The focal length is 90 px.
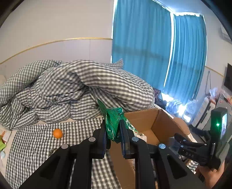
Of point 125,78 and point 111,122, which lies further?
point 125,78

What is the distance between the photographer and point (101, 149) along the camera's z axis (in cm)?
6.7

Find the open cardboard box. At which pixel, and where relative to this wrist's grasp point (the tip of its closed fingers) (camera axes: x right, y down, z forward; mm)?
(158, 120), offset (231, 73, 277)

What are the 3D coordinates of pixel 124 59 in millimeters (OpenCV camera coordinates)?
(201, -687, 1420)

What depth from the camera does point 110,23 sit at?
0.979 metres

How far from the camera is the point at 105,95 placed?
0.440 m

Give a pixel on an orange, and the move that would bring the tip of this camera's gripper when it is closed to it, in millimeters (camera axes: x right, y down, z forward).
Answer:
(58, 133), offset (-283, 141, 245)

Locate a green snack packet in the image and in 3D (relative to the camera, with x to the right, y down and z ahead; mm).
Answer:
(114, 123), at (2, 30, 109)

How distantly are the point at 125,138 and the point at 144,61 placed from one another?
1816 mm

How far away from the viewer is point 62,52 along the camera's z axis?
0.972 meters

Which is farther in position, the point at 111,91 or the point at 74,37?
the point at 74,37

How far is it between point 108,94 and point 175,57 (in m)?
2.221

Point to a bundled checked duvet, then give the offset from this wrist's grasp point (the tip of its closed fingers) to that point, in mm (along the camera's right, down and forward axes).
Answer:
[72, 90], offset (-215, -84, 313)

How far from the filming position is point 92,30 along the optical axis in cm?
96.1

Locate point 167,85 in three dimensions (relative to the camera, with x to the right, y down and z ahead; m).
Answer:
(1.466, -0.372, 2.064)

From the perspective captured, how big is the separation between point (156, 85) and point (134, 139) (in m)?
2.288

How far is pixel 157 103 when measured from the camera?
1.793 meters

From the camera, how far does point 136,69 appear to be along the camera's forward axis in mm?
1621

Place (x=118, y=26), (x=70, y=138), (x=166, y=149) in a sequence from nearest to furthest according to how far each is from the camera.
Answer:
(x=166, y=149)
(x=70, y=138)
(x=118, y=26)

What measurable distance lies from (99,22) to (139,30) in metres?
0.741

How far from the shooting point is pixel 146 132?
0.446m
